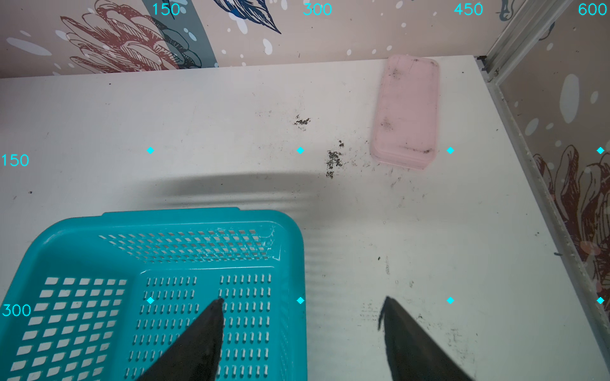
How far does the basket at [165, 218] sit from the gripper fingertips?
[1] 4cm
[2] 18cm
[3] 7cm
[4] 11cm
[2] 18cm

